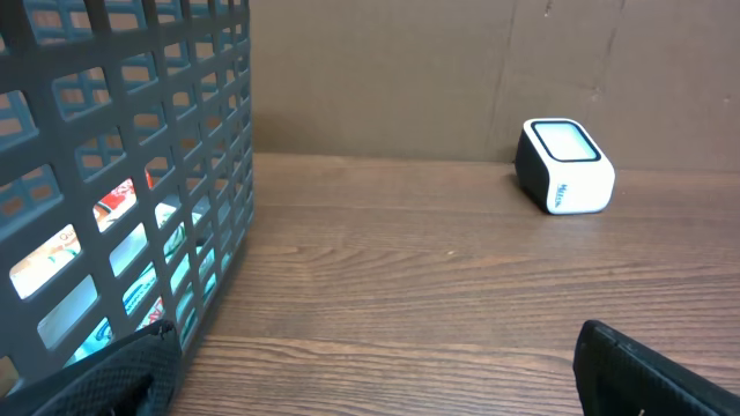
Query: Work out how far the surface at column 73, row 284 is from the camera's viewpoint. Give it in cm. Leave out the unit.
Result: 13
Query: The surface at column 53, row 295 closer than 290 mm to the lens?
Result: Yep
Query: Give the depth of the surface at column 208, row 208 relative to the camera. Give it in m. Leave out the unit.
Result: 0.25
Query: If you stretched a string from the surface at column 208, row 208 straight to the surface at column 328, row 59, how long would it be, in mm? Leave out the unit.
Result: 386
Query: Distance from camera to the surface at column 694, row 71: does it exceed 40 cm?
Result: Yep
